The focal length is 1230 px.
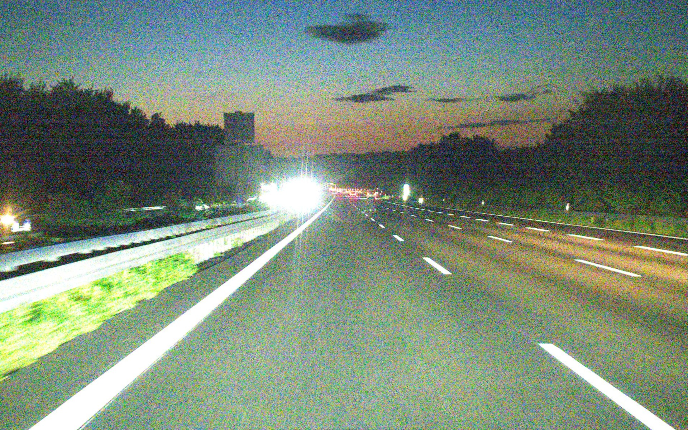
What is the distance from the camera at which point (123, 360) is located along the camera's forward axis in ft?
37.1

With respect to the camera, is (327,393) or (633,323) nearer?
(327,393)

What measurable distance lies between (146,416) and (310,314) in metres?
7.41

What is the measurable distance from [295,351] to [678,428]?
468cm

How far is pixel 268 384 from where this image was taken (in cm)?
992

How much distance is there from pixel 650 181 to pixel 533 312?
58168mm

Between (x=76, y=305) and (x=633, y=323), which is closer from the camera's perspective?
(x=76, y=305)

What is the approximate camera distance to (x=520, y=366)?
1116cm

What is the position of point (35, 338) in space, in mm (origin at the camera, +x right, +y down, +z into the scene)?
(-2838, 1175, 11370)

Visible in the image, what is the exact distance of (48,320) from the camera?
12.7 metres

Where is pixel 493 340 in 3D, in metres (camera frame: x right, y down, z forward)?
(1.63, 1.39, 13.22)

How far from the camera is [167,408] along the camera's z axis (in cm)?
880

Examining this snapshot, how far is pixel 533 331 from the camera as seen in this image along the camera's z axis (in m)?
14.1

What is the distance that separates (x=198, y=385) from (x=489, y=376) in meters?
2.53

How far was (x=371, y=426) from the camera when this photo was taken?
8143 mm

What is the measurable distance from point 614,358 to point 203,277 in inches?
466

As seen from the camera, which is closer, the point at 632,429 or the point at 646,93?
the point at 632,429

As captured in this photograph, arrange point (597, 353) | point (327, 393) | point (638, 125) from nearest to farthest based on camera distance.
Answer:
point (327, 393) < point (597, 353) < point (638, 125)

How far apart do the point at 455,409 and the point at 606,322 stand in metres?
6.67

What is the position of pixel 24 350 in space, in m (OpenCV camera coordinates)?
(-2.83, 1.24, 10.94)

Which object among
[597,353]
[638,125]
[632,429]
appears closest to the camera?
[632,429]

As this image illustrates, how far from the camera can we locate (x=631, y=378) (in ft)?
34.3

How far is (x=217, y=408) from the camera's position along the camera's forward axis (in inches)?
345
